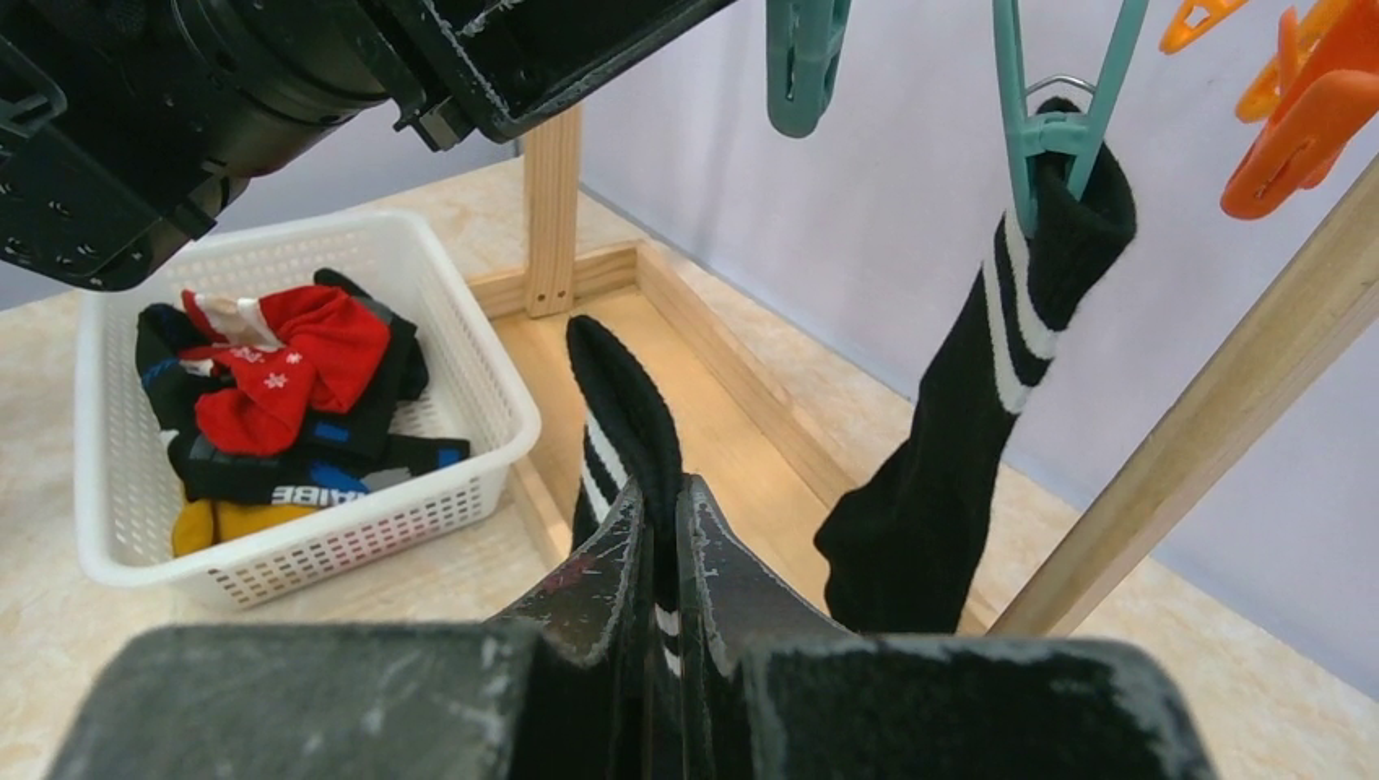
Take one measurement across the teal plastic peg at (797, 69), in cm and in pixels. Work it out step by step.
True span ≈ 1.6 cm
Edge pixels: (768, 69), (836, 69)
Span in the image = 836 - 768 = 68 px
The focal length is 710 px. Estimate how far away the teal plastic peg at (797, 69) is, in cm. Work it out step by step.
Distance = focal length · true span / span in the image = 710 · 1.6 / 68 = 16.7 cm
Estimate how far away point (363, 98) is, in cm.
19.7
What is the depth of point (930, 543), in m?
0.255
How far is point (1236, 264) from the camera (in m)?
0.467
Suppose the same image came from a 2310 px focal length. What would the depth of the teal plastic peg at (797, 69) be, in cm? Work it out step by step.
Distance = focal length · true span / span in the image = 2310 · 1.6 / 68 = 54.4 cm
